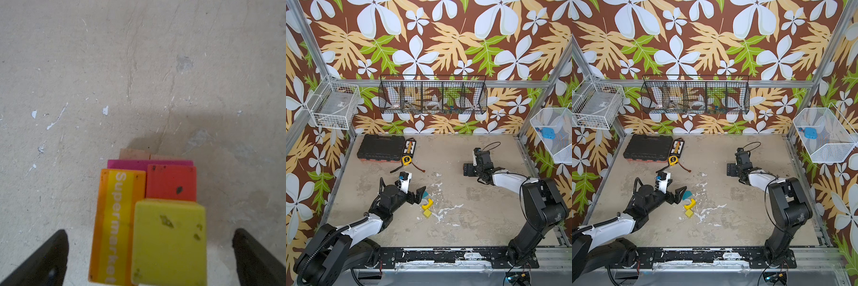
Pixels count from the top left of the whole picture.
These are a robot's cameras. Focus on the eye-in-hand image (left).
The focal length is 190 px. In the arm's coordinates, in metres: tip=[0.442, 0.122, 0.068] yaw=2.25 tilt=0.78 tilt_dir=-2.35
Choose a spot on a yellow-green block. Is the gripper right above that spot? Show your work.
Yellow-green block: at (169, 242)
Going straight down, the gripper lands at: (147, 240)
Offset right in the image ≈ 0.010 m
Offset up in the image ≈ 0.003 m
Image right, in the arm's axes = (cos(yaw), sin(yaw)) = (cos(2.25), sin(2.25)) = (-0.628, 0.778)
Image up, in the arm's axes = (-sin(yaw), cos(yaw)) = (-0.778, -0.628)
Move = offset right × image right + offset up × image up = 0.010 × (-0.628, 0.778) + 0.003 × (-0.778, -0.628) = (-0.009, 0.006) m
Goal = tip + move = (0.442, 0.122) + (-0.009, 0.006) = (0.433, 0.128) m
Distance to move = √((-0.009)² + 0.006²) = 0.011 m
Lined up (within 0.02 m)? 0.011 < 0.02, so yes
